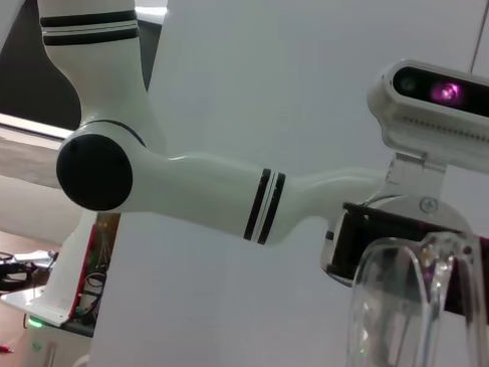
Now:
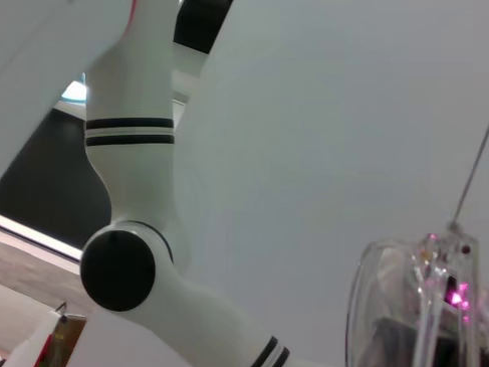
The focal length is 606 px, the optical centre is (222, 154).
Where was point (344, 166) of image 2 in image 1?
[354, 14]
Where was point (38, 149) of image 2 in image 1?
[41, 47]
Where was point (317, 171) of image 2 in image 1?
[326, 25]
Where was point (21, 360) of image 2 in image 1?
[72, 252]
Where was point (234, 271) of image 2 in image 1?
[255, 144]
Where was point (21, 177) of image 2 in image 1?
[31, 78]
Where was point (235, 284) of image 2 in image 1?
[258, 156]
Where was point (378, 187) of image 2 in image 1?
[392, 30]
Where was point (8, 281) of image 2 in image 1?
[44, 180]
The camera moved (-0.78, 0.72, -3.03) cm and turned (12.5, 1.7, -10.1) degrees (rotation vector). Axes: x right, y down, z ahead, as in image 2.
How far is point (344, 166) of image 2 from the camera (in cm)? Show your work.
In image 1: (354, 14)
Lens distortion: small
Without the rotation = (354, 14) rotated by (-12.5, -1.7, 10.1) degrees = (343, 171)
Shift in y = 171 − 166 = 5 px, too small to triangulate
Depth ≈ 72.2 cm
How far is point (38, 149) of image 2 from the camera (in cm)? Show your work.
In image 1: (41, 47)
Lens distortion: small
Without the rotation = (41, 47) rotated by (-12.5, -1.7, 10.1) degrees = (35, 148)
Shift in x = 35 − 38 = -3 px, too small to triangulate
Depth ≈ 387.5 cm
